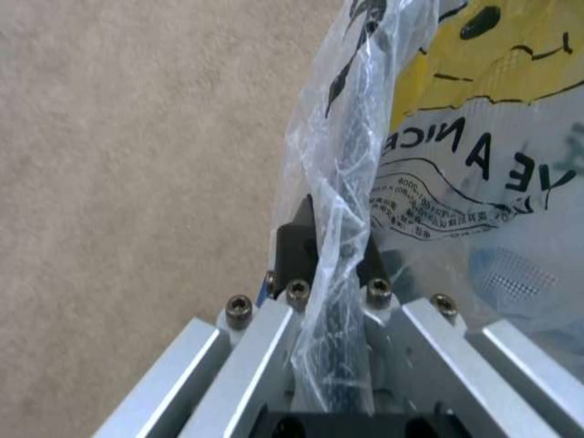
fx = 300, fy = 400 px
camera to pixel (91, 49) distance pls
No need to be exact. Tell me briefly. -> 49 centimetres, roughly.
Which would the camera see as farther away: pixel (427, 382) or pixel (42, 260)? Answer in a sentence. -> Pixel (42, 260) lies farther out.
Tell me how far into the scene pixel (552, 261) sits, measured from the camera. No need to be exact. Tell me briefly. -> Around 20 centimetres.
Depth to pixel (241, 252), please. No need to be exact. Tell me briefly. -> 44 centimetres.
